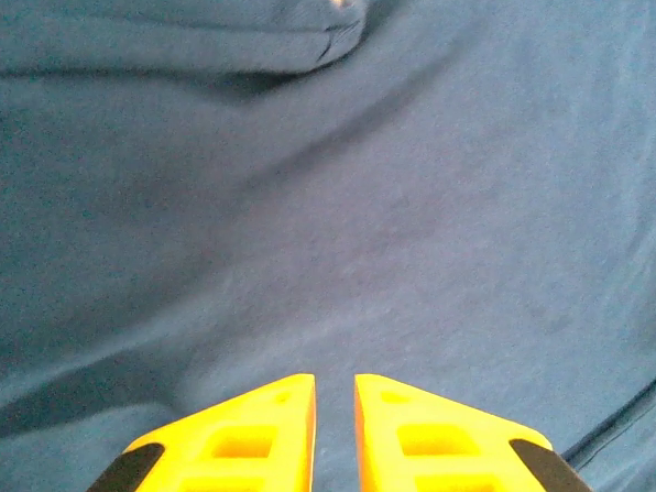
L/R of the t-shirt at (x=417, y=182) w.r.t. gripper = right
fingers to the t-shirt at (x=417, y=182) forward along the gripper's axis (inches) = 2.6
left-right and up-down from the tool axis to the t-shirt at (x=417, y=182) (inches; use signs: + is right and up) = (1.1, 1.0)
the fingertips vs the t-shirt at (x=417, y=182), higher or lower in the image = lower
